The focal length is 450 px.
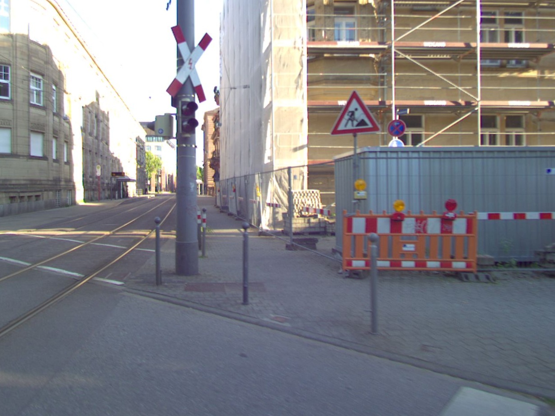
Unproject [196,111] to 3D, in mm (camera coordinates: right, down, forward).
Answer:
(-1378, -1591, 7479)

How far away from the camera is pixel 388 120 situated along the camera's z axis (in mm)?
17893

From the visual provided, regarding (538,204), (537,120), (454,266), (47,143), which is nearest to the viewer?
(454,266)

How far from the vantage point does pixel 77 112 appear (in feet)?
135

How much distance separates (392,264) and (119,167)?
214 ft

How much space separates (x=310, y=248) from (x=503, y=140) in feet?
38.1

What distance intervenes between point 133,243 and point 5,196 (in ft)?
52.0

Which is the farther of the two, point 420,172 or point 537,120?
point 537,120

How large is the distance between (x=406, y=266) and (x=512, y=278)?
1953 mm

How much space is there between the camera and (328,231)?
14.7 meters

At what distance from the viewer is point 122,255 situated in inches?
406

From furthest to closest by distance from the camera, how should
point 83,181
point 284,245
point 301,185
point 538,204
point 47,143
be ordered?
point 83,181 → point 47,143 → point 301,185 → point 284,245 → point 538,204

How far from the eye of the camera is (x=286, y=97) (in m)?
17.9

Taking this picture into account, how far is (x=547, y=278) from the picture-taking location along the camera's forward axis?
8272 mm

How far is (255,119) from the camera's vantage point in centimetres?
1827

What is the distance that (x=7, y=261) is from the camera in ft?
29.7

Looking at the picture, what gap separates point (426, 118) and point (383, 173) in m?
10.8

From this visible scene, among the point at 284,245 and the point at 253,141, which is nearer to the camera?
the point at 284,245

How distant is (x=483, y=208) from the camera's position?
890 centimetres

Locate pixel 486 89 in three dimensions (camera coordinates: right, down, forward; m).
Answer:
(8.01, -4.50, 18.69)

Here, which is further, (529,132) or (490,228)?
(529,132)

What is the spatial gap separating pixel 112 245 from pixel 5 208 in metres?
15.7

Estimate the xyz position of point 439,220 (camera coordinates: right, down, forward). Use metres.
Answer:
(2.59, 0.19, 7.85)
